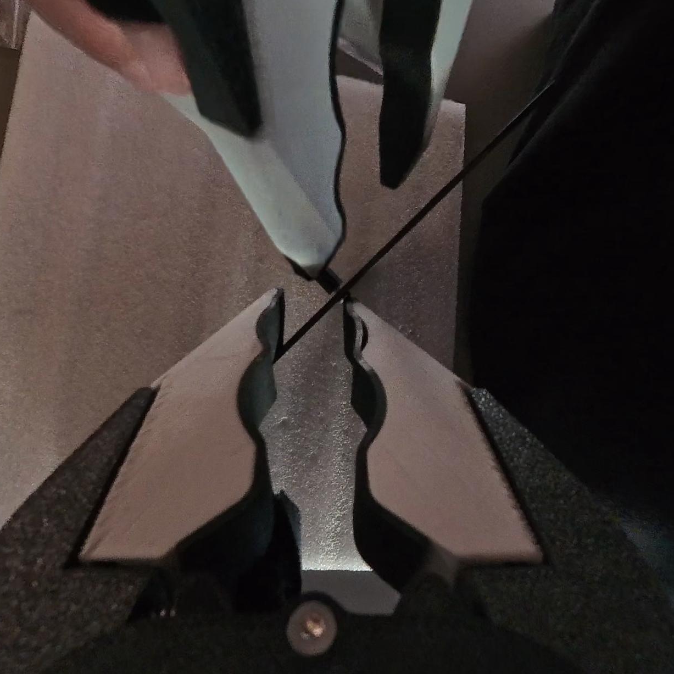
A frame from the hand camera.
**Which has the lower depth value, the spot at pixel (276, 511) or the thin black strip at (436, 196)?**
The spot at pixel (276, 511)

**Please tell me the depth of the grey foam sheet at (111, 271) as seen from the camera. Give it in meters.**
0.25 meters

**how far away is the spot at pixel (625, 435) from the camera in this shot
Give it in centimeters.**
18 centimeters

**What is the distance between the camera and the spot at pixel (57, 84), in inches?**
10 inches

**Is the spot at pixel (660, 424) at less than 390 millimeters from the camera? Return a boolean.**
True

